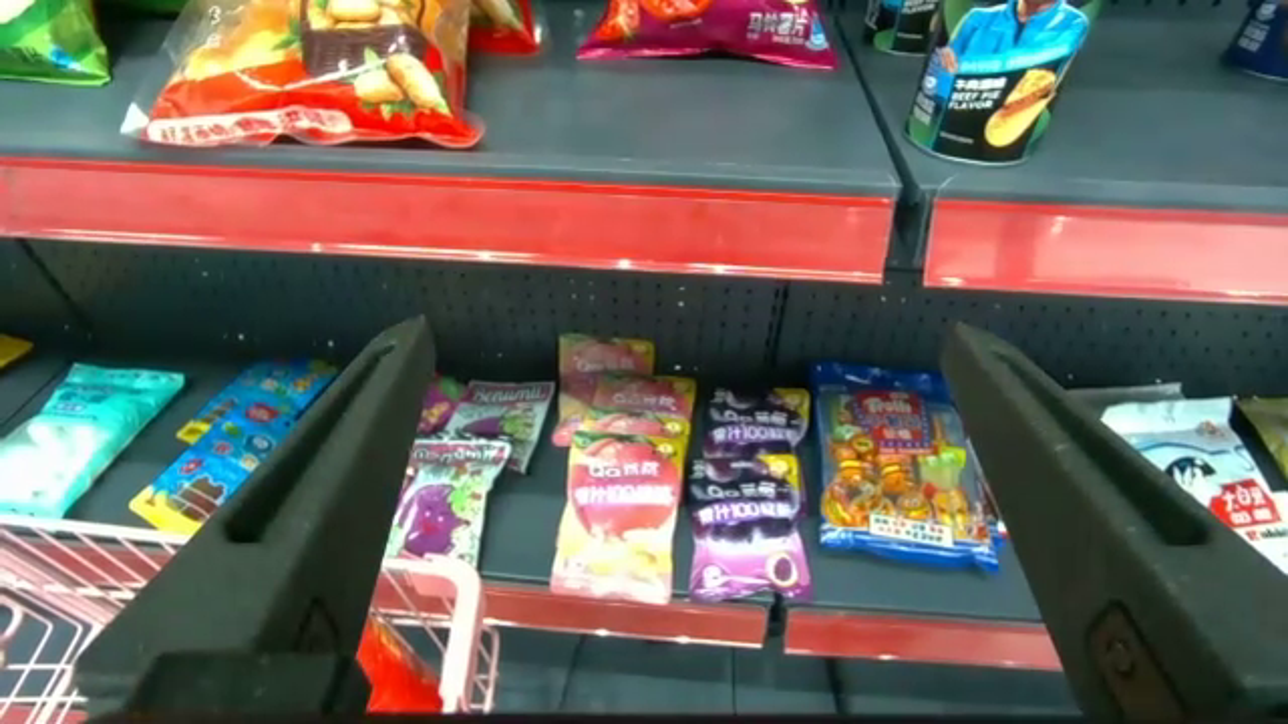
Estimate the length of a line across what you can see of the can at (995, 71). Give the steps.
Real size: about 6.0 cm
Edge pixels: (928, 52), (1056, 88)
Size in the image = sqrt((1056 - 928)^2 + (88 - 52)^2) = 133 px
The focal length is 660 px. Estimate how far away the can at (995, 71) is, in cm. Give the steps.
Distance from the camera = focal length * real size / size in the image = 660 * 6.0 / 133 = 29.8 cm
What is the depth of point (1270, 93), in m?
0.385
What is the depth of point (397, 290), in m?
0.741
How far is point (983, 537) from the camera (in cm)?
60.0
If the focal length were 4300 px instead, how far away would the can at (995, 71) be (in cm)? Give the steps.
Distance from the camera = focal length * real size / size in the image = 4300 * 6.0 / 133 = 194.0 cm
